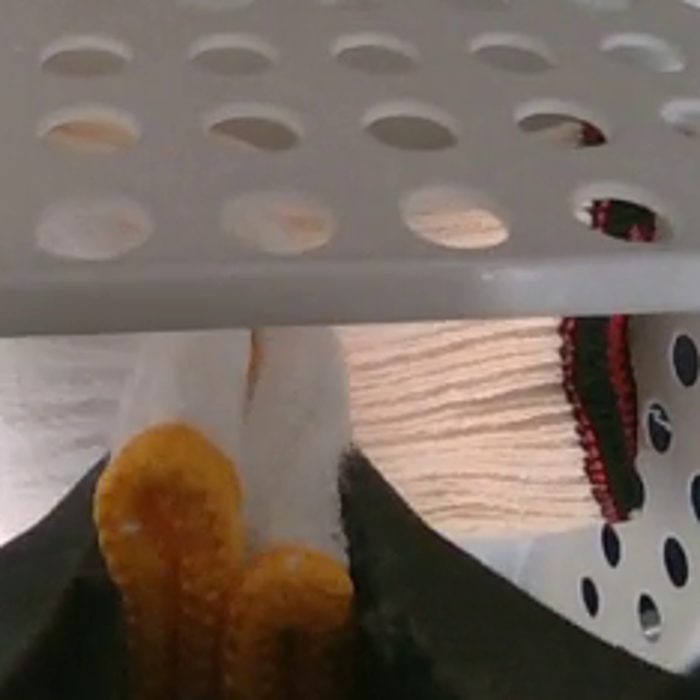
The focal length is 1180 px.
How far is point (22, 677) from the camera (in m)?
0.071
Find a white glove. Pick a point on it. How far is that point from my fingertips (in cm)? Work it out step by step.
Where the fingertips would meet: at (236, 457), depth ≈ 14.9 cm
White glove: at (225, 620), depth ≈ 9.2 cm
Ahead = object depth - fingertip depth = 9.2 - 14.9 = -5.7 cm
Right of the fingertips ≈ 0.0 cm
Down from the fingertips ≈ 0.5 cm
Total distance = sqrt(ahead^2 + right^2 + down^2) = sqrt((-5.7)^2 + 0.0^2 + 0.5^2) = 5.7 cm
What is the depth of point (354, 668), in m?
0.098
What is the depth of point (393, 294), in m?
0.083
